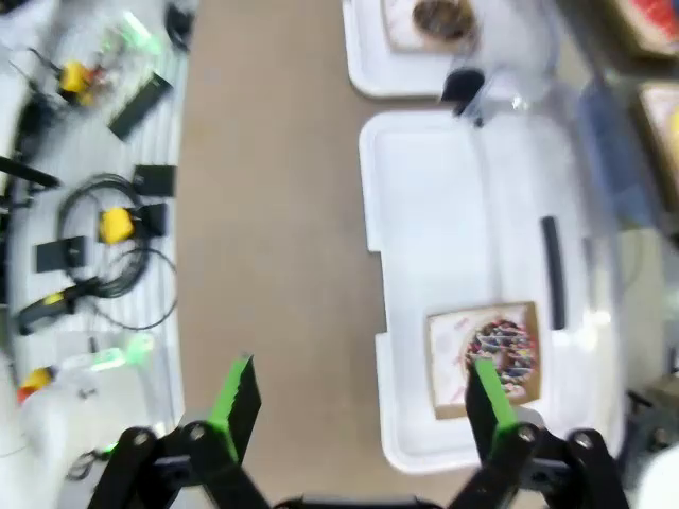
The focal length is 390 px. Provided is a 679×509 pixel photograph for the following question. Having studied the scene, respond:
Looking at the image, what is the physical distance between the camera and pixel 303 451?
0.45 m

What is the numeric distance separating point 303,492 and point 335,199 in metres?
0.39

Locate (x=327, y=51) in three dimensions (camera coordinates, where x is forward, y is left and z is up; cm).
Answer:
(51.6, 2.7, 31.5)

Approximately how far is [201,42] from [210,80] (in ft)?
0.28

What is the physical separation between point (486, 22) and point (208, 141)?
47.6 cm

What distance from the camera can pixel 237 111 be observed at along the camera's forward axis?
50.8 centimetres

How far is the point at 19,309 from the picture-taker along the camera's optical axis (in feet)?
2.05

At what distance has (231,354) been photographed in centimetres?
47.0

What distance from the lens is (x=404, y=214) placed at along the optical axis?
0.48 m

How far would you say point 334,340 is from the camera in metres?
0.47

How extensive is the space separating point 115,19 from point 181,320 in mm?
654

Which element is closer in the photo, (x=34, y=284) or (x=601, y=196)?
(x=601, y=196)

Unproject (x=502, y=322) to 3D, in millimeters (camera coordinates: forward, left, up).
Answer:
(435, -189, -72)

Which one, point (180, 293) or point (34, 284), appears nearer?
point (180, 293)

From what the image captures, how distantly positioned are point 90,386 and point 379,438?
438mm

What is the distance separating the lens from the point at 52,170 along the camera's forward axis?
0.66 m

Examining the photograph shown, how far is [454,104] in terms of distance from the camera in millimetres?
498

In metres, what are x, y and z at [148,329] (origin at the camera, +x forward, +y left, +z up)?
(0.625, 0.355, -0.119)

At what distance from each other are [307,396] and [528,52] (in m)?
0.61

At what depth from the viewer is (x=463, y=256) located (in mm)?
473
